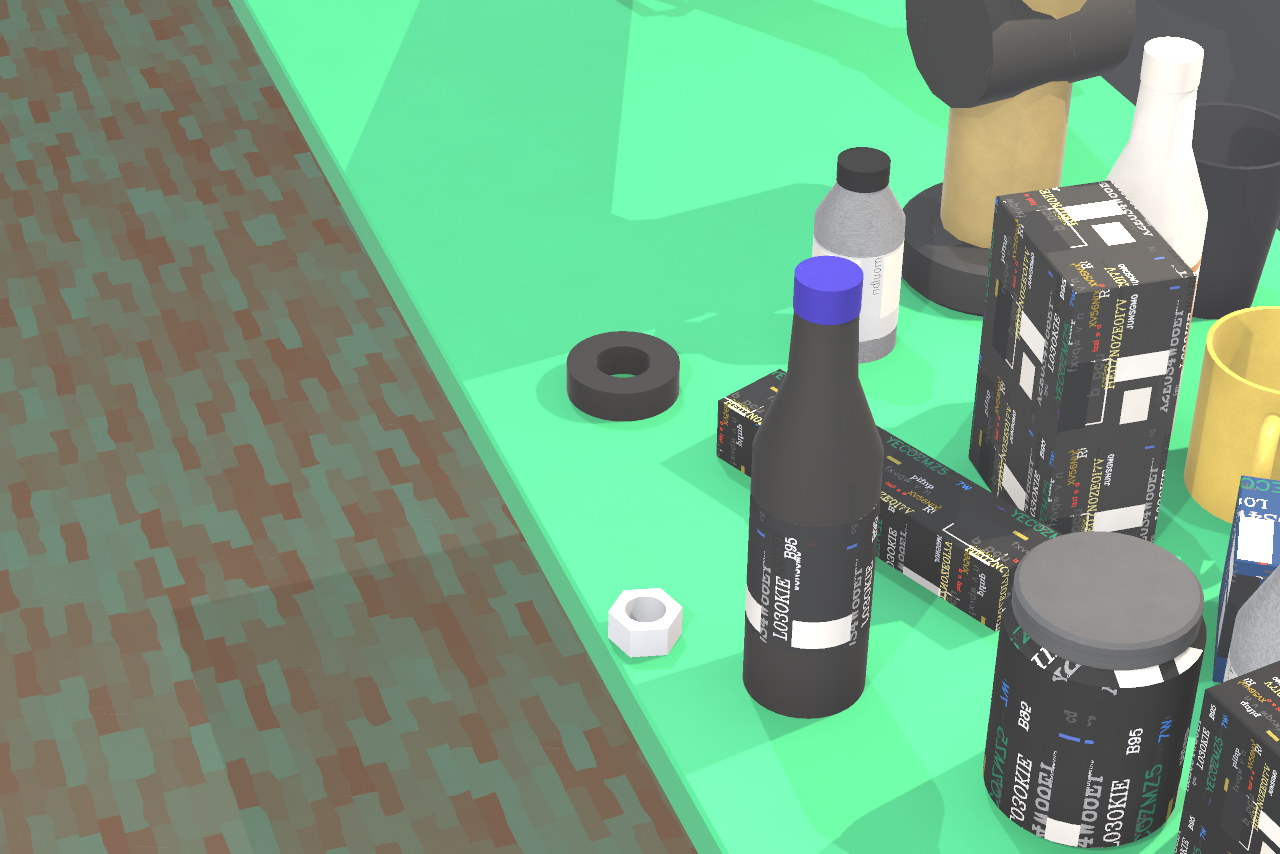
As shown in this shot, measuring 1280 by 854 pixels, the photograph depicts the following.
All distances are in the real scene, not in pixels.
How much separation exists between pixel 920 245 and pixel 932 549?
0.289 metres

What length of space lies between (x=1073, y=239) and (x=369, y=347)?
1813 mm

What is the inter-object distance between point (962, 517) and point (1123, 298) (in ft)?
0.460

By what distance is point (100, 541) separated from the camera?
8.632 feet

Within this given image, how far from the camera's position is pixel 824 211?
4.556 ft

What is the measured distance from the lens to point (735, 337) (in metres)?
1.447

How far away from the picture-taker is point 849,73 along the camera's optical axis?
5.672 ft

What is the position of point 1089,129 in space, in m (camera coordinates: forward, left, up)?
(1.664, -0.305, 0.202)

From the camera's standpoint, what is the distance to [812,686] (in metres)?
1.160

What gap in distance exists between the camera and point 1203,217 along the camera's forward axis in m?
1.286

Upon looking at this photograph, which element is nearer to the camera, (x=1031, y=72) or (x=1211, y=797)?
(x=1211, y=797)

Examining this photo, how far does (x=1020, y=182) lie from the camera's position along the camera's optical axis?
1.438m

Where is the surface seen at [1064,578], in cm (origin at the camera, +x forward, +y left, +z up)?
(106.9, -18.5, -6.6)

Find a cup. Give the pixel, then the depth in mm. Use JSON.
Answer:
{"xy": [1235, 202], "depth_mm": 1410}

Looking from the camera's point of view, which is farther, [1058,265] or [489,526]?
[489,526]

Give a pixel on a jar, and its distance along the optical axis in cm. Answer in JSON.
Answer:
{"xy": [1094, 689], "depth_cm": 104.2}

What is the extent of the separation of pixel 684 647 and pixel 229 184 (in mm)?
2176

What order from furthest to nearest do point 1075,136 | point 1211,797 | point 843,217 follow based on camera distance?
1. point 1075,136
2. point 843,217
3. point 1211,797

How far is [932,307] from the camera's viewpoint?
1.476 metres
